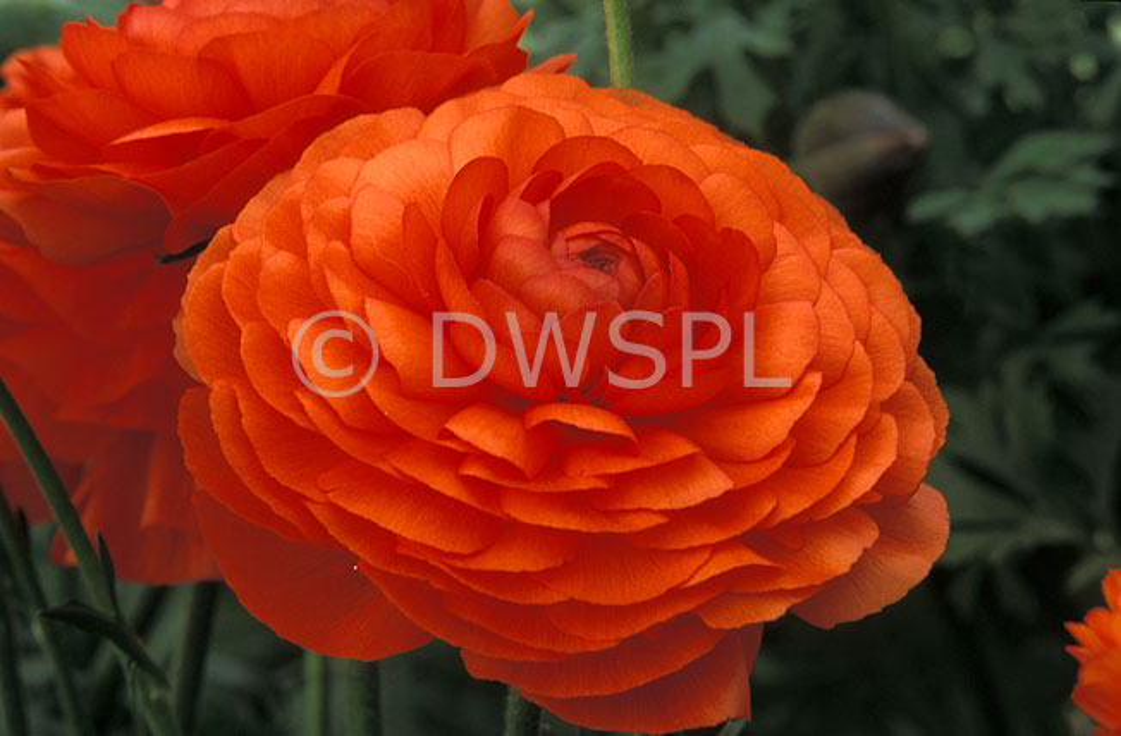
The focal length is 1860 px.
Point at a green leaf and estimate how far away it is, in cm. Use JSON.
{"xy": [109, 633], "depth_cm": 25.8}
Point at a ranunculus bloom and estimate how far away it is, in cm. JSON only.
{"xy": [557, 461], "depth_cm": 23.5}
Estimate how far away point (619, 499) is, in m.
0.23
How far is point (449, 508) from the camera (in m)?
0.23
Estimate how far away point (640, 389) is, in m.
0.23
